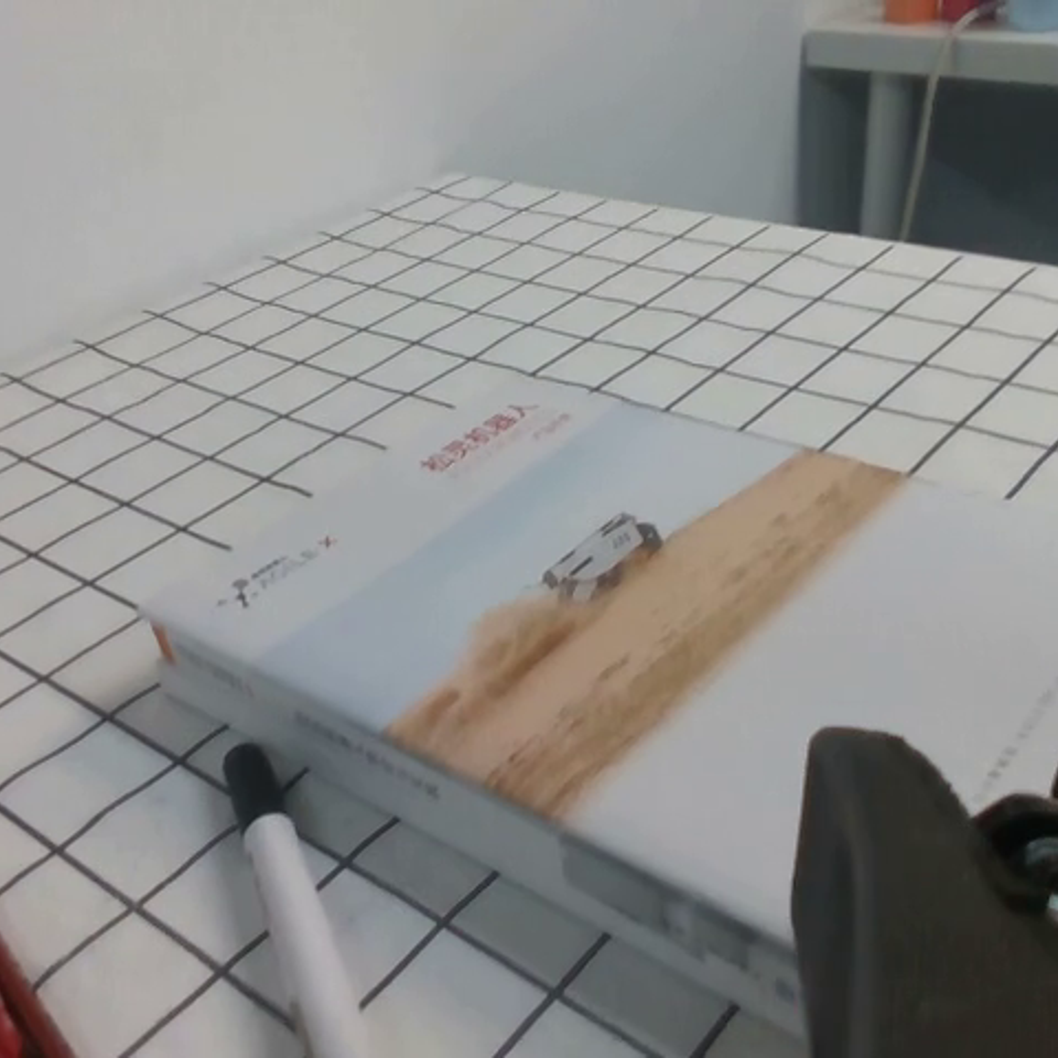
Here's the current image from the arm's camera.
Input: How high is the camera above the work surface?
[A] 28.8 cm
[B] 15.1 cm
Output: [A] 28.8 cm
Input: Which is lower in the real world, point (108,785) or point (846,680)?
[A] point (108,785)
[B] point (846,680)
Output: [A] point (108,785)
